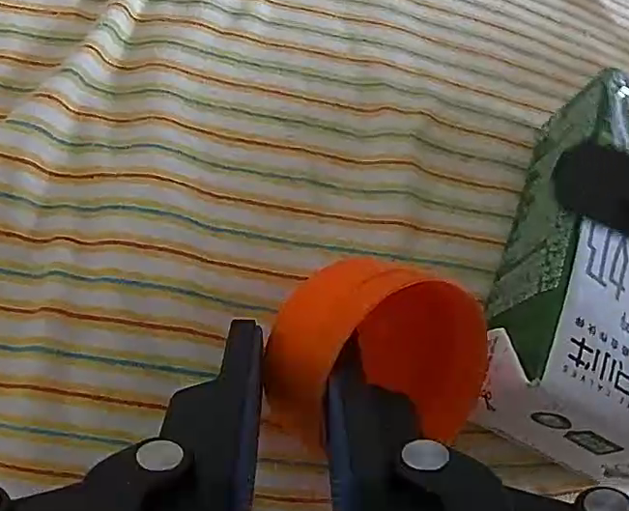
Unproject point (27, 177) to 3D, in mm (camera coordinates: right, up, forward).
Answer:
(-71, 18, 135)

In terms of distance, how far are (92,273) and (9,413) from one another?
0.039 m

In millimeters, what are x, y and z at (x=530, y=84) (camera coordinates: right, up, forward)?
(80, 61, 202)

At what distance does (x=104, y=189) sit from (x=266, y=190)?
0.042 meters

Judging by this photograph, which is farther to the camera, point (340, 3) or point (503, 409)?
point (340, 3)

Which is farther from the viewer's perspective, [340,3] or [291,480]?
[340,3]

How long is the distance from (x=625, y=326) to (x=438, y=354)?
0.148ft

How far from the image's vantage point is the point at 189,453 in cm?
8.0

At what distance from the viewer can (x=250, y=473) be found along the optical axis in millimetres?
84

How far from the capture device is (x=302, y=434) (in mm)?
116

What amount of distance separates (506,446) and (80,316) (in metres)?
0.114

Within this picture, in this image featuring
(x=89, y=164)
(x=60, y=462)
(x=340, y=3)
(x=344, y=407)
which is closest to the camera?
(x=344, y=407)

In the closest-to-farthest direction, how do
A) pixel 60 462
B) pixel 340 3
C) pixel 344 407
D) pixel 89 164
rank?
pixel 344 407 < pixel 60 462 < pixel 89 164 < pixel 340 3

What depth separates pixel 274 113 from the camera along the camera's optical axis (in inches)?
6.47

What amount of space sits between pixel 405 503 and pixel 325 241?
8.8cm

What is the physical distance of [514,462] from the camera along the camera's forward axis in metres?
0.149

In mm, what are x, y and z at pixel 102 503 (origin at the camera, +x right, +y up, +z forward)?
(-27, -33, 70)

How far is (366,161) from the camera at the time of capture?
6.60 inches

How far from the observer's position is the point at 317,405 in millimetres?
107

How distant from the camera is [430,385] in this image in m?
0.131

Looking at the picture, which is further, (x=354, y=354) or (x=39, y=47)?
(x=39, y=47)

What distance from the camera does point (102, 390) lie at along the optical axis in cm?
12.5

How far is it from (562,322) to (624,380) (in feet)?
0.072
